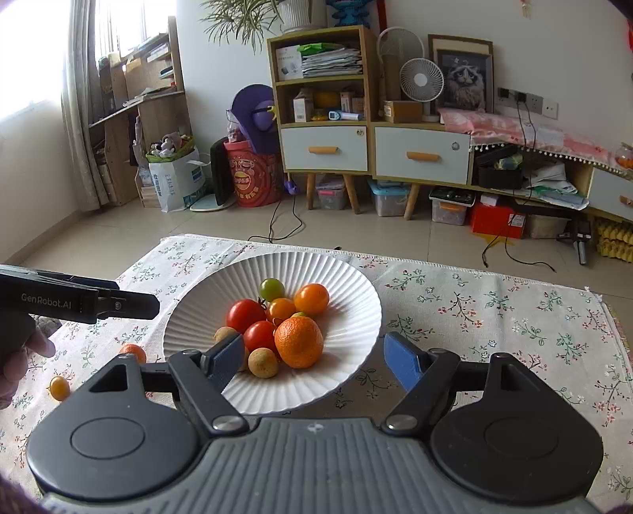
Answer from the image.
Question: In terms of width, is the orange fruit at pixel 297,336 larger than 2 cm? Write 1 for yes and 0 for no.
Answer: 1

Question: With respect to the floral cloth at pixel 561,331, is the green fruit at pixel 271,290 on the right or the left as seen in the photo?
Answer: left

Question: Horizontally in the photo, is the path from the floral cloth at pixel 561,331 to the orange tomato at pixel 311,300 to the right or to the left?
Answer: left

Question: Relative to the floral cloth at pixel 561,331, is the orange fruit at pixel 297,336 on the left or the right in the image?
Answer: left

